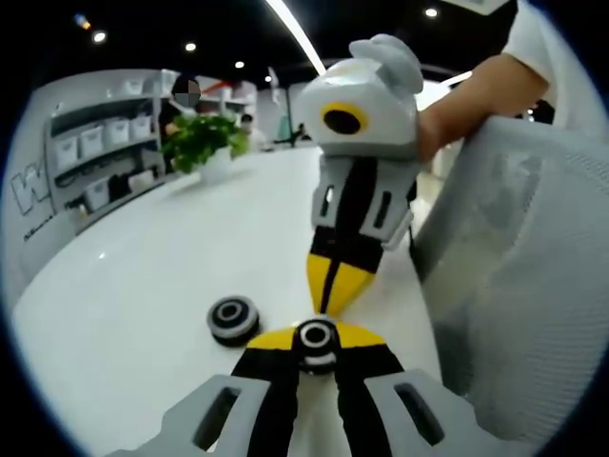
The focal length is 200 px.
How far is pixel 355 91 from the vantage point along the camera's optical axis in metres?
0.084

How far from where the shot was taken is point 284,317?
0.515ft

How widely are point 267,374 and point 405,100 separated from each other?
6.08 inches

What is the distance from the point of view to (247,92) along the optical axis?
3.588 m

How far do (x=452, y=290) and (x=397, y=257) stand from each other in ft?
0.254

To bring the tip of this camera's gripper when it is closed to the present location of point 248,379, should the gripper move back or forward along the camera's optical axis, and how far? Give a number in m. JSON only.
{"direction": "back", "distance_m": 0.060}

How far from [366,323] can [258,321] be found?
8.5cm

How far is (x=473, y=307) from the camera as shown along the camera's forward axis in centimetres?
12.4

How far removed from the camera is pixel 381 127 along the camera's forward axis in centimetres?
9.9

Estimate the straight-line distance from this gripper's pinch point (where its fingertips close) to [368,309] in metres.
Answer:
0.061

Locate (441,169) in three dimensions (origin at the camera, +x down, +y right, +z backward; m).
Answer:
(-1.338, 2.730, -3.463)

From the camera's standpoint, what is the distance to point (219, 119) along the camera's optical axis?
0.612m

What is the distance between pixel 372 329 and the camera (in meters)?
0.138

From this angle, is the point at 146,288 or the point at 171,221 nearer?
the point at 146,288

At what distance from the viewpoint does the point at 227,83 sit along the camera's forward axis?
3125 millimetres

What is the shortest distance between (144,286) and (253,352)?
0.225 m

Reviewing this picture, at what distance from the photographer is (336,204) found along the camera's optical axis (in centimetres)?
14.7

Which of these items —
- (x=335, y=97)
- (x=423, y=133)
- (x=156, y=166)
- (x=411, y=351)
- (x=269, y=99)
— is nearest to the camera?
(x=335, y=97)

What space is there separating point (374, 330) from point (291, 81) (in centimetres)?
576.7

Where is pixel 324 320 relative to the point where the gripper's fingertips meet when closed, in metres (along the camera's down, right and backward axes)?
(0.002, 0.006, -0.016)

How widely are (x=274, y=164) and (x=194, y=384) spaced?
3.172ft

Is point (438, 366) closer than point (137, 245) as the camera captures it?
Yes

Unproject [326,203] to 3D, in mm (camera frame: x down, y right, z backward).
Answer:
(-24, 12, -155)

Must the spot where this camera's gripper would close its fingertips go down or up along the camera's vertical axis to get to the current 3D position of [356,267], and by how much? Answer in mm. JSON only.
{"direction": "up", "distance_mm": 37}

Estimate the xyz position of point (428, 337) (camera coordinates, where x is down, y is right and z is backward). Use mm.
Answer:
(80, 91, -122)

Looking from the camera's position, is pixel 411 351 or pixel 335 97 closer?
pixel 335 97

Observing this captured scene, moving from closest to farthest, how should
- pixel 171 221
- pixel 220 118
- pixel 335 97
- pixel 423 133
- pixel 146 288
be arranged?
pixel 335 97 < pixel 423 133 < pixel 146 288 < pixel 171 221 < pixel 220 118
